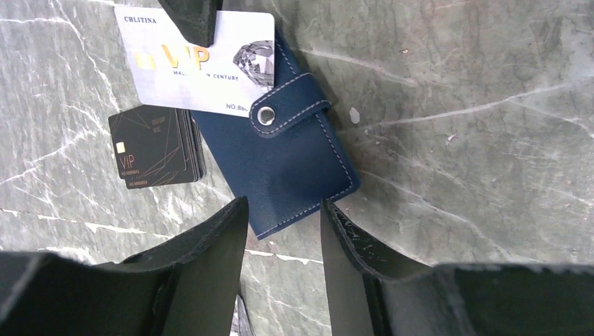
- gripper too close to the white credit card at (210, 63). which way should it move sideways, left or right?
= right
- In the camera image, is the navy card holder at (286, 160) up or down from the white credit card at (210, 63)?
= down
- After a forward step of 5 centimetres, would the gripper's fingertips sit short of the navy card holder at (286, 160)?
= No
